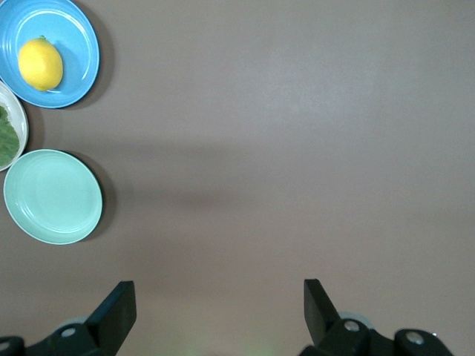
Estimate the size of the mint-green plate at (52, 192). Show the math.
True size ≈ 19.6 cm
Edge pixels: (17, 160), (89, 233)
Size in pixels = √((89 - 17)² + (233 - 160)²) = 103 px
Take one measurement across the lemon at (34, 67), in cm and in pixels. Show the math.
True size ≈ 6.9 cm
Edge pixels: (21, 74), (59, 55)
Size in pixels = √((59 - 21)² + (74 - 55)²) = 42 px
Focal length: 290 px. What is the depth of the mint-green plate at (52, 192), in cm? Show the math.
Distance from the camera = focal length · true size / size in pixels = 290 · 19.6 / 103 = 55.2 cm
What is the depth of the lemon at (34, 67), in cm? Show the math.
Distance from the camera = focal length · true size / size in pixels = 290 · 6.9 / 42 = 47.6 cm
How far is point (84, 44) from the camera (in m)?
0.520
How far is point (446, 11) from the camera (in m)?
0.493
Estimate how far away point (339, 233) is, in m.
0.587
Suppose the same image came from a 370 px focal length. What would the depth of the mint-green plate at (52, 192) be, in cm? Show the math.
Distance from the camera = focal length · true size / size in pixels = 370 · 19.6 / 103 = 70.4 cm
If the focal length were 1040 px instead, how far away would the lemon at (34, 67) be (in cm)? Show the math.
Distance from the camera = focal length · true size / size in pixels = 1040 · 6.9 / 42 = 170.9 cm
